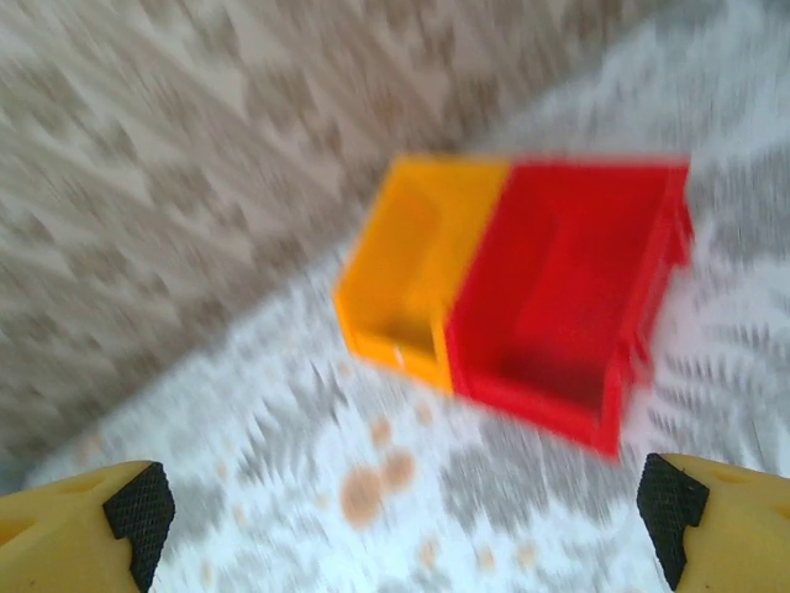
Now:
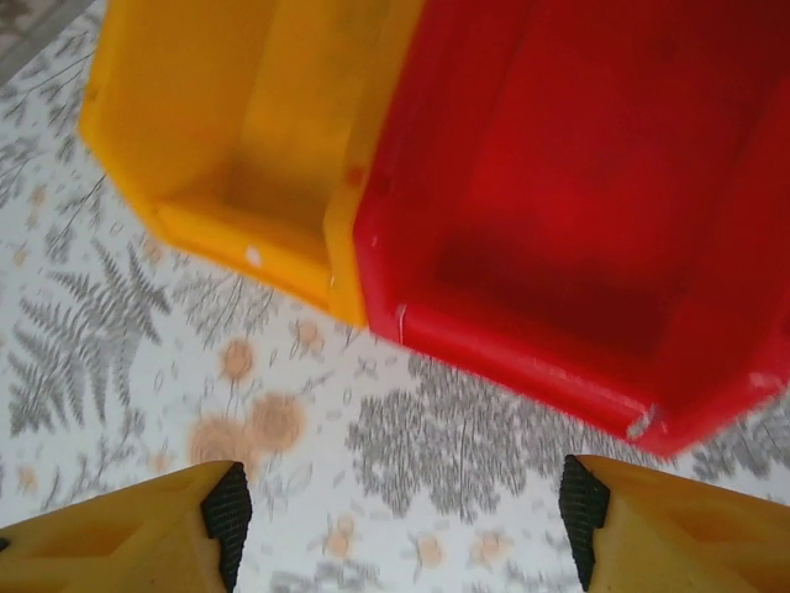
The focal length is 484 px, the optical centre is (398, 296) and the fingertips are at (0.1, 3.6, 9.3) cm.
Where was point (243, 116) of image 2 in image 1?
[404, 295]
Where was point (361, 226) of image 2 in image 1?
[447, 325]
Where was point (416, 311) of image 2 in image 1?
[478, 377]
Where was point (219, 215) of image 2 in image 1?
[384, 337]
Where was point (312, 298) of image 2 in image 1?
[426, 376]
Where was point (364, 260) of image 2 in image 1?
[450, 345]
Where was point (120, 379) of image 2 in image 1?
[309, 447]
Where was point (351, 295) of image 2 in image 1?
[444, 368]
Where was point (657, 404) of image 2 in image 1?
[599, 410]
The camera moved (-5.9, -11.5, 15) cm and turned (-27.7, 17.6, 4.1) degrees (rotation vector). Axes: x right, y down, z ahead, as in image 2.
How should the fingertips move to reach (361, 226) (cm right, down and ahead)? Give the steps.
In image 1: (447, 325)
Lens distortion: small
With the camera's turn undone = (447, 325) rotated by (27.7, -17.6, -4.1) degrees = (284, 76)
Disparity in y = 76 - 226 = -150 px
Pixels from centre = 76 - 296 = -220 px
Depth = (focal length * move down - pixels from centre * move ahead) / disparity = (484 * (-11.5) - (-220) * 15) / (-150) = (-5566 - (-3300)) / (-150) = -2266 / (-150) = 15.1 cm
Right of the camera = (x - centre x) * depth / focal length = (361 - 398) * 15.1 / 484 = -1.2 cm
Down from the camera = (y - centre y) * depth / focal length = (226 - 296) * 15.1 / 484 = -2.2 cm
Offset = (right, down, depth) - fingertips = (-1.2, -2.2, 15.1) - (0.1, 3.6, 9.3) = (-1.3, -5.8, 5.8) cm
Between the fingers? no
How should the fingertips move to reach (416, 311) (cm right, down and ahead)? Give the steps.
In image 1: (478, 377)
Lens distortion: small
With the camera's turn undone = (478, 377) rotated by (27.7, -17.6, -4.1) degrees = (322, 135)
Disparity in y = 135 - 311 = -176 px
Pixels from centre = 135 - 296 = -161 px
Depth = (focal length * move down - pixels from centre * move ahead) / disparity = (484 * (-11.5) - (-161) * 15) / (-176) = (-5566 - (-2415)) / (-176) = -3151 / (-176) = 17.9 cm
Right of the camera = (x - centre x) * depth / focal length = (416 - 398) * 17.9 / 484 = 0.7 cm
Down from the camera = (y - centre y) * depth / focal length = (311 - 296) * 17.9 / 484 = 0.6 cm
Offset = (right, down, depth) - fingertips = (0.7, 0.6, 17.9) - (0.1, 3.6, 9.3) = (0.6, -3.0, 8.6) cm
Between the fingers? no
